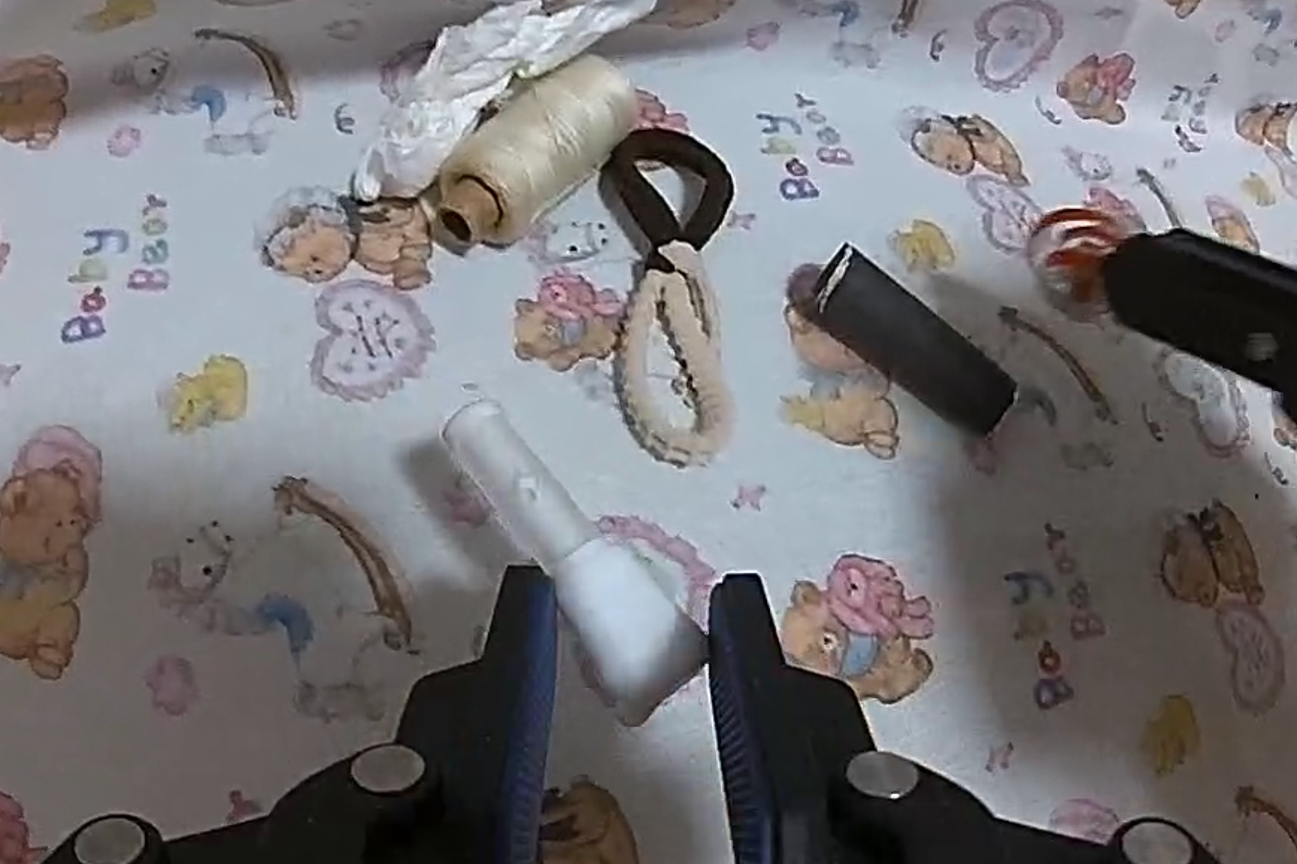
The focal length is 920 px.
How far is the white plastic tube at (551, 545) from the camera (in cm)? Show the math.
Real size ≈ 5.4 cm
Endpoints: (446, 421), (674, 691)
Apparent size = √((674 - 446)² + (691 - 421)²) = 353 px
Depth = focal length · real size / apparent size = 920 · 5.4 / 353 = 14.1 cm
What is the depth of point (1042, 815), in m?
0.15
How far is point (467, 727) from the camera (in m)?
0.09
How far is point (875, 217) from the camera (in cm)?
22.2
